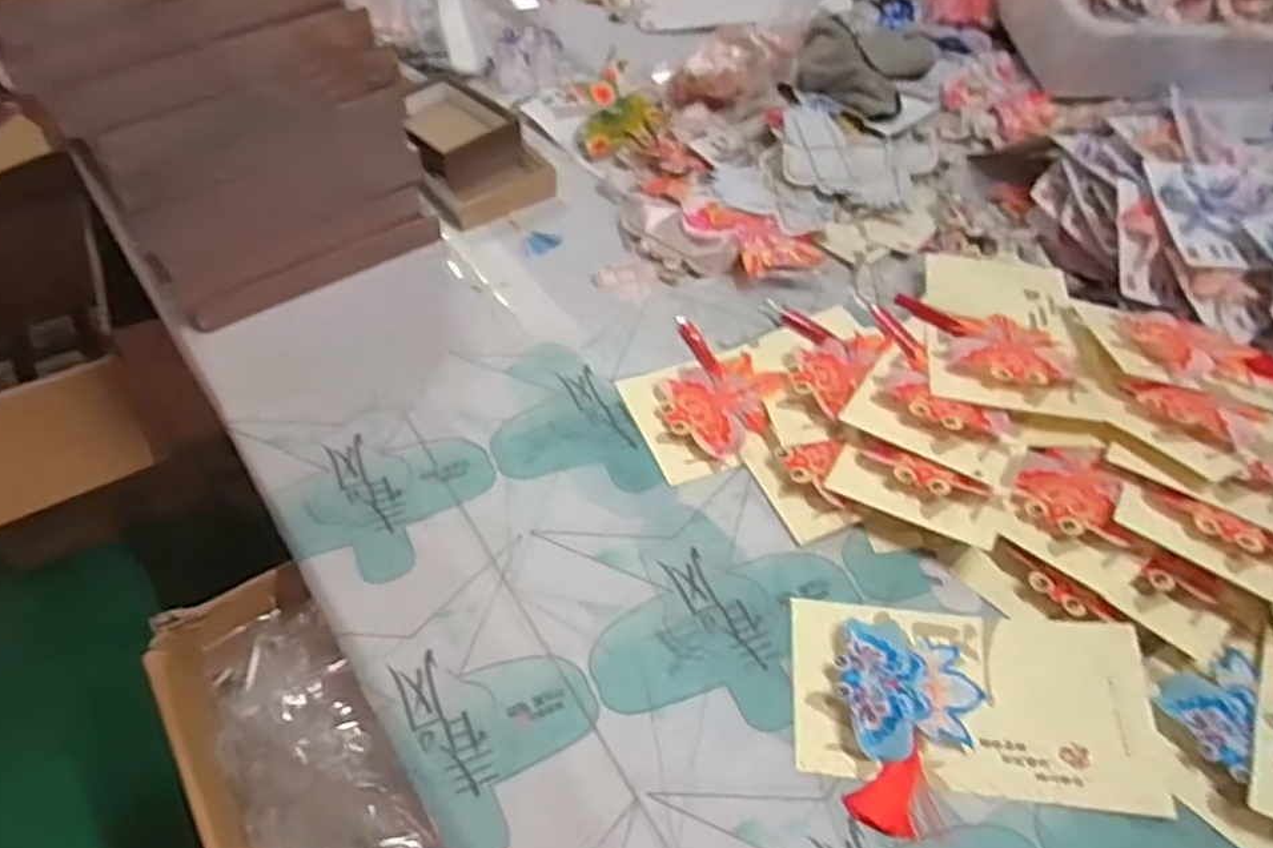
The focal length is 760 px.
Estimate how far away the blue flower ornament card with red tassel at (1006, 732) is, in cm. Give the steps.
Opposite edges: (794, 720), (1151, 708)
True span ≈ 32.8 cm
Apparent span = √((1151 - 794)² + (720 - 708)²) = 357 px
Distance = focal length × true span / apparent span = 760 × 32.8 / 357 = 69.8 cm
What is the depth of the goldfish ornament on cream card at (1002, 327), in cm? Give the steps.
Opposite edges: (928, 373), (1095, 374)
True span ≈ 20.8 cm
Apparent span = √((1095 - 928)² + (374 - 373)²) = 167 px
Distance = focal length × true span / apparent span = 760 × 20.8 / 167 = 94.7 cm
